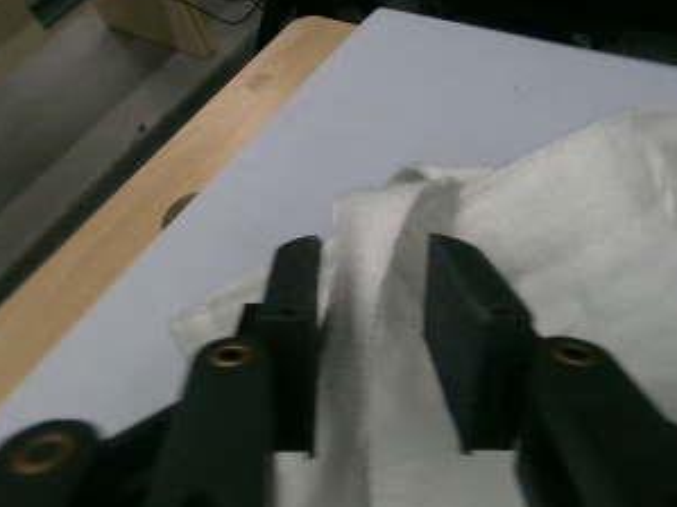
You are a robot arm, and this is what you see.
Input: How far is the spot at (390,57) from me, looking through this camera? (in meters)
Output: 0.40
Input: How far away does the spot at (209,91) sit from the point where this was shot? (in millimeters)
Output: 1435
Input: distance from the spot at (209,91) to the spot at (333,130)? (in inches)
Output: 47
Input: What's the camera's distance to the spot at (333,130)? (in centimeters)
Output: 37
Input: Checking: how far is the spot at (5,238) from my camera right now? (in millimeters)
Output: 1292
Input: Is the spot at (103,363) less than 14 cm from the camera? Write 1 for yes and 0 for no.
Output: 0
